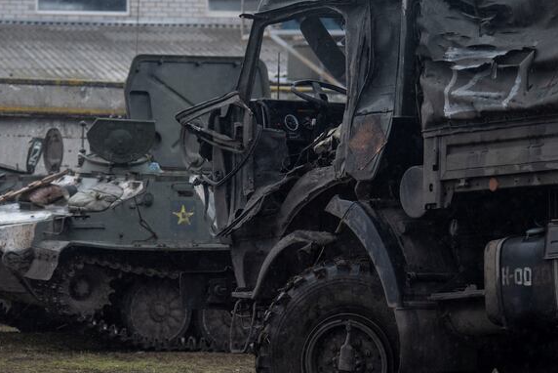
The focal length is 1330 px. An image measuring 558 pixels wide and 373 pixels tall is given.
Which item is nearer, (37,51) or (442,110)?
(442,110)

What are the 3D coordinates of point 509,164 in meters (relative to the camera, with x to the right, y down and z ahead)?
(1.12, -0.11, 6.50)

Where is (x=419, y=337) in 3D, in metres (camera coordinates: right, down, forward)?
(0.73, 0.78, 6.91)

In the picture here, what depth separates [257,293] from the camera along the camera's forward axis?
7.94 m

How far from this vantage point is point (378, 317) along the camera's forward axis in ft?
23.5

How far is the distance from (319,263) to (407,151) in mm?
867

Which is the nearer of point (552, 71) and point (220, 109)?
point (552, 71)

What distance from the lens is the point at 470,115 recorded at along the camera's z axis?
6.69 m

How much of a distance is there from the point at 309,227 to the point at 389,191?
2.49 ft

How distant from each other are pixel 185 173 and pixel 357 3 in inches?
288

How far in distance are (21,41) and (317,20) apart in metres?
21.0

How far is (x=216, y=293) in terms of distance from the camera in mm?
9946

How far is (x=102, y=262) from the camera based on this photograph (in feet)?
45.7

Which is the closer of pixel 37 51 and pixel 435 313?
pixel 435 313

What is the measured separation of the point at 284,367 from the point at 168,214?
673 centimetres

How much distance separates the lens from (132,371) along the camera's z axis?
11431 millimetres

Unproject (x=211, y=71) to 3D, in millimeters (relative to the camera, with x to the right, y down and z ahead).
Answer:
(-744, -1258, 14589)

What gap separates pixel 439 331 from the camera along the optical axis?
7.01 meters

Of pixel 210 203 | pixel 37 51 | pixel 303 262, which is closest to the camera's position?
pixel 303 262

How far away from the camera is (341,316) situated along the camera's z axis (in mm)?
7321

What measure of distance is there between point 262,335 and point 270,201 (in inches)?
37.4

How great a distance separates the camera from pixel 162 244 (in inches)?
550

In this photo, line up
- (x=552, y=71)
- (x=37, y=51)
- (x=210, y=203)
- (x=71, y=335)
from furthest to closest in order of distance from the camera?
(x=37, y=51) → (x=71, y=335) → (x=210, y=203) → (x=552, y=71)
